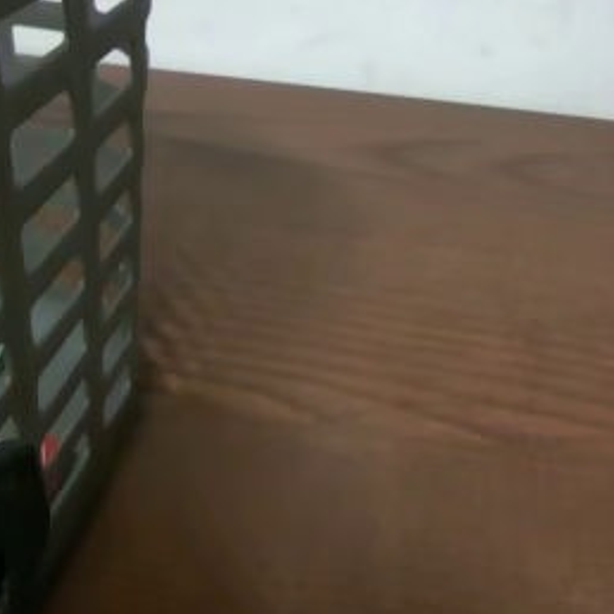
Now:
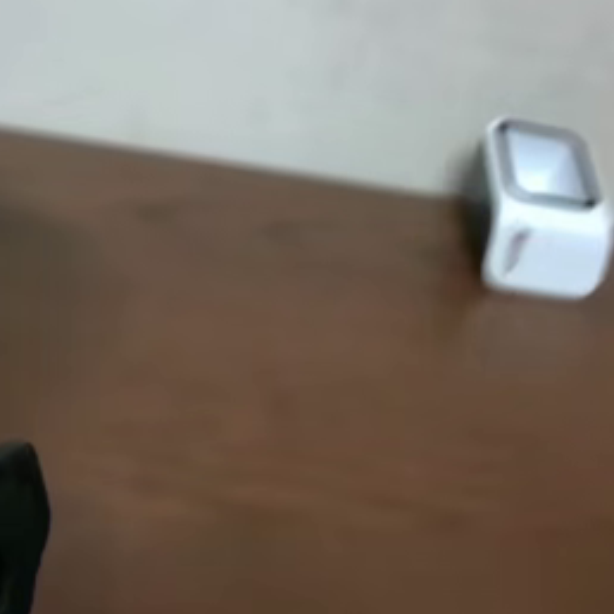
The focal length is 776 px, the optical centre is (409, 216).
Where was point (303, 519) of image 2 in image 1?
[558, 450]
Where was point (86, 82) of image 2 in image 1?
[323, 31]
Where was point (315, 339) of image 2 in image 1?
[558, 273]
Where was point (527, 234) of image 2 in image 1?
out of view
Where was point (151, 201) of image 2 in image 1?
[388, 142]
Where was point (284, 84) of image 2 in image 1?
[512, 18]
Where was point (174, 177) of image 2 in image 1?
[408, 119]
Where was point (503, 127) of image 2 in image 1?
out of view
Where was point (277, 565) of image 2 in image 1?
[534, 491]
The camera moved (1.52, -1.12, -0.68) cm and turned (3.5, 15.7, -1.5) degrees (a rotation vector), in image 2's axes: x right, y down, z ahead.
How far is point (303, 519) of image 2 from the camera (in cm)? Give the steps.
Same point in image 1: (558, 450)
Lens distortion: small
Corrected for the turn = (558, 450) rotated by (-3.5, -15.7, 1.5) degrees = (337, 500)
Shift in x = 337 - 303 = 34 px
Pixels from centre = 337 - 409 = -72 px
Depth = (focal length * move right - pixels from centre * move ahead) / shift = (776 * 1.52 - (-72) * (-0.68)) / 34 = (1179.52 - 48.96) / 34 = 1130.56 / 34 = 33.3 cm
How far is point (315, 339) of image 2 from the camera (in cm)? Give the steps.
Same point in image 1: (558, 273)
Lens distortion: small
Corrected for the turn = (558, 273) rotated by (-3.5, -15.7, 1.5) degrees = (341, 321)
Shift in x = 341 - 315 = 26 px
Pixels from centre = 341 - 409 = -68 px
Depth = (focal length * move right - pixels from centre * move ahead) / shift = (776 * 1.52 - (-68) * (-0.68)) / 26 = (1179.52 - 46.24) / 26 = 1133.28 / 26 = 43.6 cm
